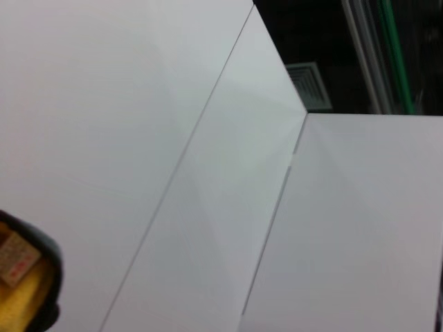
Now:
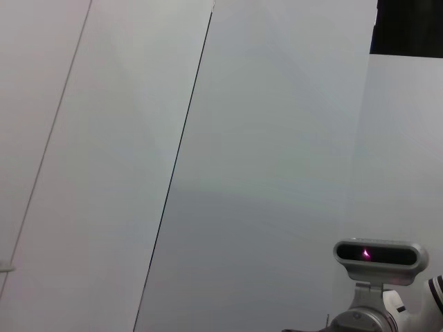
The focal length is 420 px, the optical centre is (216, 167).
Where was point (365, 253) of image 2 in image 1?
out of view
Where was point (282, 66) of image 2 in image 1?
[356, 216]
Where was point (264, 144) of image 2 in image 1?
[336, 293]
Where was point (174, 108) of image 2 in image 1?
[248, 248]
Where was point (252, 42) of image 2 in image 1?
[327, 192]
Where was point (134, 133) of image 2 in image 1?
[206, 267]
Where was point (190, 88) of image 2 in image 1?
[264, 230]
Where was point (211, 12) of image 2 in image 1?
[289, 165]
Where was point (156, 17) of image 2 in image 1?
[237, 167]
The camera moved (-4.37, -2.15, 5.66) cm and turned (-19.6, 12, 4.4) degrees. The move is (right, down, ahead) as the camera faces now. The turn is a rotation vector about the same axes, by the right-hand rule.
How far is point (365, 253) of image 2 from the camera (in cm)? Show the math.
Same point in image 1: out of view, so can't triangulate
Depth ≈ 32.4 cm
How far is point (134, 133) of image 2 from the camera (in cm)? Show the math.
Same point in image 1: (206, 267)
Lens distortion: small
Without the rotation = (206, 267) rotated by (19.6, -12, -4.4) degrees = (119, 126)
Parallax in x = 119 - 134 = -15 px
Pixels from centre = 119 - 216 = -97 px
Depth = (focal length · move right - pixels from centre · move ahead) / parallax = (420 · (-4.37) - (-97) · 5.66) / (-15) = (-1835.4 - (-549.02)) / (-15) = -1286.38 / (-15) = 85.8 cm
